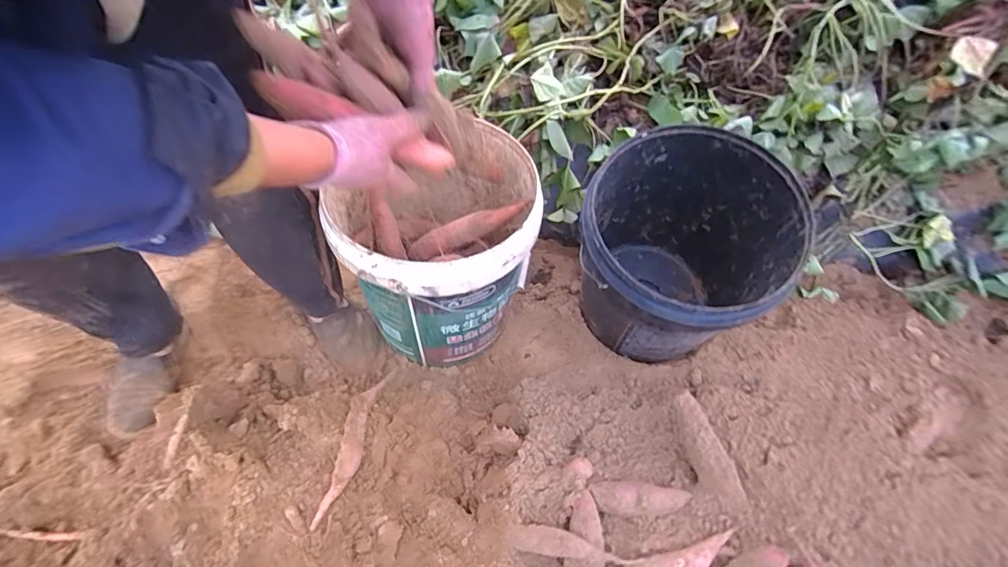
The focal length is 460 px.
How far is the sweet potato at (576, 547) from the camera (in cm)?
58.9
